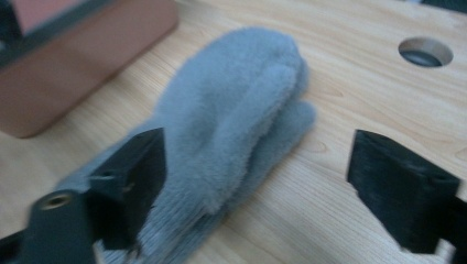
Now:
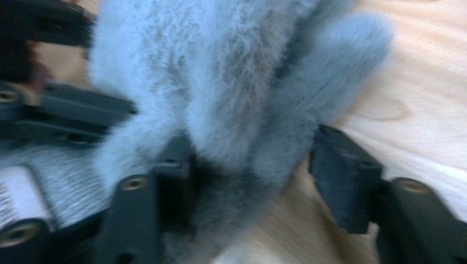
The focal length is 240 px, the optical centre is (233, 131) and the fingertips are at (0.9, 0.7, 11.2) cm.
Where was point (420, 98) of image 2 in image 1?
[333, 142]
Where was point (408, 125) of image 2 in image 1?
[328, 155]
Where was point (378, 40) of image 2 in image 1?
[311, 113]
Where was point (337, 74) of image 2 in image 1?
[293, 125]
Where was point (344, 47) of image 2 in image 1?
[294, 113]
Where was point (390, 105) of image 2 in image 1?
[318, 144]
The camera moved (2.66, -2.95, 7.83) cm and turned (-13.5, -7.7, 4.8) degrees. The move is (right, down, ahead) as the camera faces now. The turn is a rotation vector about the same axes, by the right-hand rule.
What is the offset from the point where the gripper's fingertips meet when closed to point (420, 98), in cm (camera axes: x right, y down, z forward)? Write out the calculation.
In image 1: (333, 142)
Lens distortion: small
Without the rotation = (333, 142) rotated by (13.5, 7.7, -4.8) degrees = (374, 73)
Shift in x = 374 - 420 = -46 px
Pixels from centre = 374 - 233 = 141 px
Depth = (focal length * move right - pixels from centre * move ahead) / shift = (240 * 2.66 - 141 * 7.83) / (-46) = (638.4 - 1104.03) / (-46) = -465.63 / (-46) = 10.1 cm
Right of the camera = (x - centre x) * depth / focal length = (420 - 233) * 10.1 / 240 = 7.9 cm
Down from the camera = (y - centre y) * depth / focal length = (98 - 131) * 10.1 / 240 = -1.4 cm
From the fingertips = (right, down, depth) - fingertips = (7.9, -1.4, 10.1) - (0.9, 0.7, 11.2) = (7.0, -2.1, -1.1) cm
If I closed now, would that point be between the fingertips? no
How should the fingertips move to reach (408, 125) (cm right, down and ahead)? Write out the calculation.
In image 1: (328, 155)
Lens distortion: small
Without the rotation = (328, 155) rotated by (13.5, 7.7, -4.8) degrees = (368, 88)
Shift in x = 368 - 408 = -40 px
Pixels from centre = 368 - 233 = 135 px
Depth = (focal length * move right - pixels from centre * move ahead) / shift = (240 * 2.66 - 135 * 7.83) / (-40) = (638.4 - 1057.05) / (-40) = -418.65 / (-40) = 10.5 cm
Right of the camera = (x - centre x) * depth / focal length = (408 - 233) * 10.5 / 240 = 7.7 cm
Down from the camera = (y - centre y) * depth / focal length = (125 - 131) * 10.5 / 240 = -0.3 cm
From the fingertips = (right, down, depth) - fingertips = (7.7, -0.3, 10.5) - (0.9, 0.7, 11.2) = (6.8, -1.0, -0.7) cm
If I closed now, would that point be between the fingertips? no
